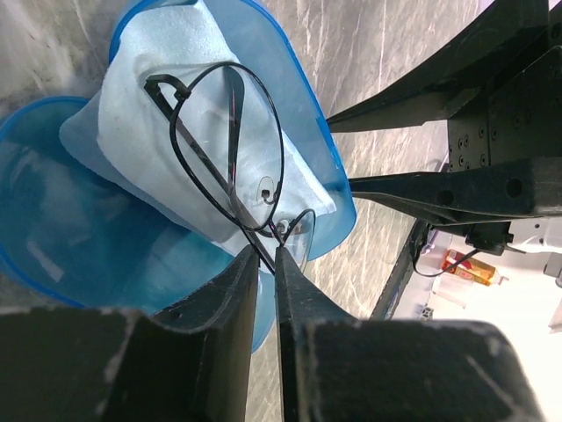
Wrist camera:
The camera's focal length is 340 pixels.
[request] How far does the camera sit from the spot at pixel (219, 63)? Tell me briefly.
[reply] 11.5 centimetres or so.
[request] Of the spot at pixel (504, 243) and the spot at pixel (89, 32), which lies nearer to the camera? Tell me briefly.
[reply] the spot at pixel (89, 32)
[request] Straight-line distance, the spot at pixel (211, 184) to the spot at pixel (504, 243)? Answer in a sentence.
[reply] It comes to 53.2 centimetres.
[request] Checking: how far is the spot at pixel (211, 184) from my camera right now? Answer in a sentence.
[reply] It's about 12.8 centimetres away.
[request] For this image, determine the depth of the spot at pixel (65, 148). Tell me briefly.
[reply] About 10.2 centimetres from the camera.
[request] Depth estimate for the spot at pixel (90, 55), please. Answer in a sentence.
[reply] The depth is 10.5 centimetres.
